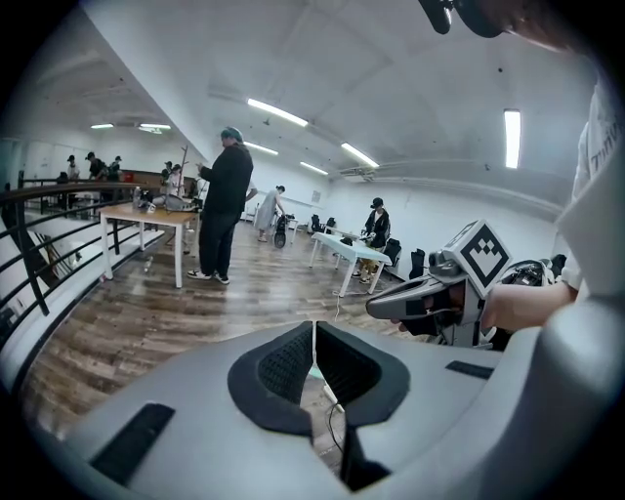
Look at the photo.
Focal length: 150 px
Query: Quick one: depth of the spot at [255, 277]? (in m)
Result: 2.05 m
Query: farther from camera: the spot at [206, 154] or the spot at [256, 260]?
Result: the spot at [206, 154]
Query: Where along the depth axis is the spot at [274, 266], counting from the camera? (in m)
Result: 2.67 m
Query: depth from camera for the spot at [222, 122]
(in m)
Result: 3.61 m
Query: Estimate the distance from the camera to the spot at [347, 290]. (in m)
Result: 2.52 m
Query: What's the z-distance of the spot at [395, 257] from the camera? (in m)
Result: 3.91 m
